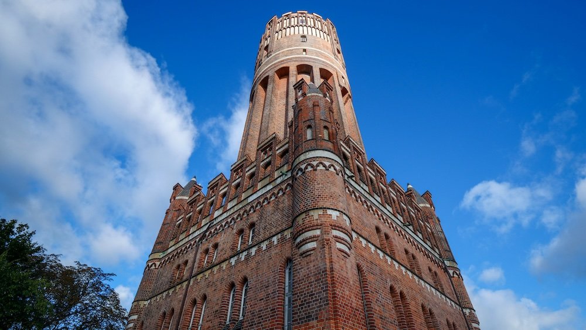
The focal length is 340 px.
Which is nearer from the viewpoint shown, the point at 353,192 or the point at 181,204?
the point at 353,192

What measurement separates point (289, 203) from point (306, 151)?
2396 millimetres

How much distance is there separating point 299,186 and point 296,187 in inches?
9.6

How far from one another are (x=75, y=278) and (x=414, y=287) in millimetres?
24750

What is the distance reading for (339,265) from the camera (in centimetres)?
1112

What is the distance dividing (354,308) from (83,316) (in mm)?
23497

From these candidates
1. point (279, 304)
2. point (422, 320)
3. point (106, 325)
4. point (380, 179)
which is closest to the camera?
point (279, 304)

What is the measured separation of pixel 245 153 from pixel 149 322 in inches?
445

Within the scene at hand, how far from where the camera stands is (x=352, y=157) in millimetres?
19406

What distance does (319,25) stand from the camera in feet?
121

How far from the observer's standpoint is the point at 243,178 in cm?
2006

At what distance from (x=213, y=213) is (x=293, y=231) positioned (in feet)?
28.6

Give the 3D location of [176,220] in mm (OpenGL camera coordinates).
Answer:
(-8221, -3935, -24219)

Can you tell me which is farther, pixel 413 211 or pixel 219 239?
pixel 413 211

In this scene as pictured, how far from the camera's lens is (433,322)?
16.2 m

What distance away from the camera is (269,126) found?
24844 millimetres

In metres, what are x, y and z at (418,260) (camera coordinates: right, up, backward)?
(6.97, -5.32, -19.09)

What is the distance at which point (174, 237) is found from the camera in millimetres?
22938

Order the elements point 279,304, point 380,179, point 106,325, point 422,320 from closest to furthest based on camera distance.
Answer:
point 279,304 → point 422,320 → point 380,179 → point 106,325

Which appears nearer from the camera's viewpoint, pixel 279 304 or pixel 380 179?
pixel 279 304

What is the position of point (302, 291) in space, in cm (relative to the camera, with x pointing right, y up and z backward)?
(30, -395, -1074)

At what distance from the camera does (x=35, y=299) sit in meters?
17.8

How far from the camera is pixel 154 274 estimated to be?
21266mm
